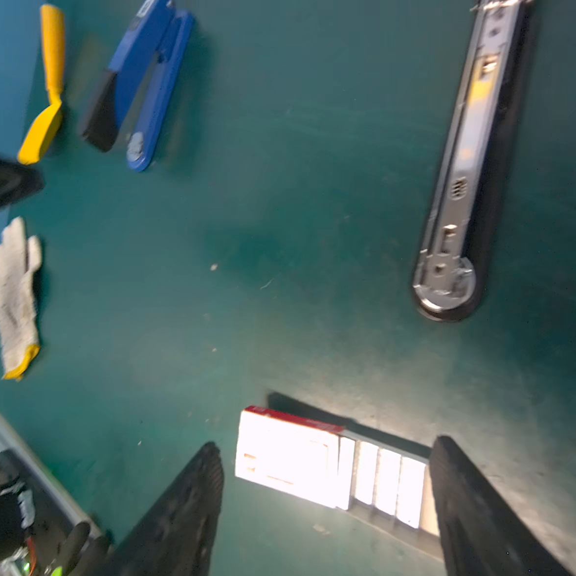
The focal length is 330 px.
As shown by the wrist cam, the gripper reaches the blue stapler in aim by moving up.
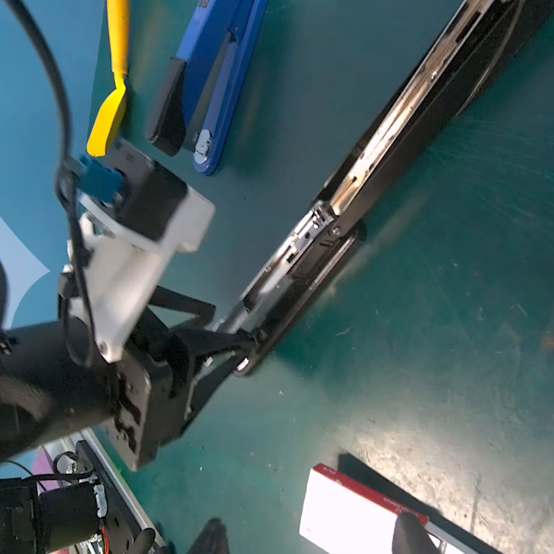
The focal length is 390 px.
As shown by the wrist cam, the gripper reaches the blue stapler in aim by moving up.
